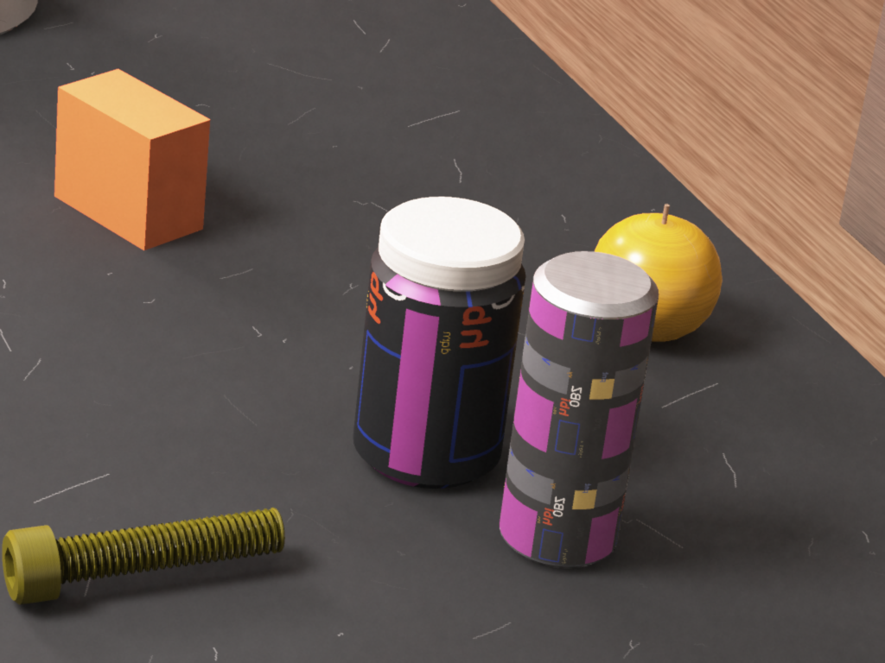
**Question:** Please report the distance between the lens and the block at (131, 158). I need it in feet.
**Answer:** I'd estimate 4.4 feet.

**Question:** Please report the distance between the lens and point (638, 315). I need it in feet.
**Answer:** I'd estimate 3.6 feet.

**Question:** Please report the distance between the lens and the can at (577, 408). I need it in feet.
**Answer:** I'd estimate 3.6 feet.

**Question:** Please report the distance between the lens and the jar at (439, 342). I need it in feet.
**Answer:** I'd estimate 3.8 feet.

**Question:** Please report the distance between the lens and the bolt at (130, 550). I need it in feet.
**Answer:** I'd estimate 3.6 feet.

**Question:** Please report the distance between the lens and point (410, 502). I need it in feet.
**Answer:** I'd estimate 3.9 feet.

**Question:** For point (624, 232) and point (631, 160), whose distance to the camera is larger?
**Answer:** Point (631, 160) is farther.

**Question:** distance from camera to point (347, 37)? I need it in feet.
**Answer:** It's 5.3 feet away.

